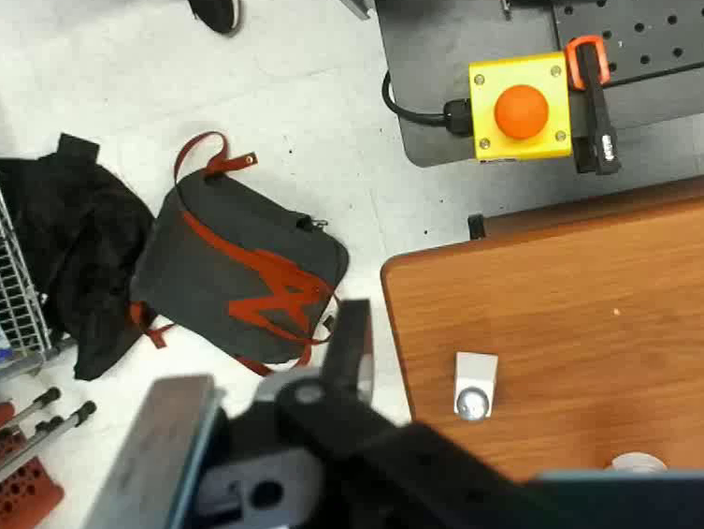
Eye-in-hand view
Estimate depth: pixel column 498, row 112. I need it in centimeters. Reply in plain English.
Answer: From where the picture was taken, pixel column 498, row 112 is about 50.1 centimetres away.
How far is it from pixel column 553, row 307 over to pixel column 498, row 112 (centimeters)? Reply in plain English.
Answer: Straight-line distance, pixel column 553, row 307 to pixel column 498, row 112: 18.3 centimetres.
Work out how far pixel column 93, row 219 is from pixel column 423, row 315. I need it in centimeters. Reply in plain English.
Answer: Pixel column 93, row 219 and pixel column 423, row 315 sit about 112.1 centimetres from each other.
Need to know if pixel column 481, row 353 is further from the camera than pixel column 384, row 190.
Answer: Nope
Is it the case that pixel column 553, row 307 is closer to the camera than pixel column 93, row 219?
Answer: Yep
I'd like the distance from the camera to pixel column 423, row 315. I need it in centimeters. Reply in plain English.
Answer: The z-distance from the camera to pixel column 423, row 315 is 61.0 centimetres.
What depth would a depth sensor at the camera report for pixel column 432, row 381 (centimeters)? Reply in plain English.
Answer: Pixel column 432, row 381 lies at roughly 61.7 centimetres from the camera.
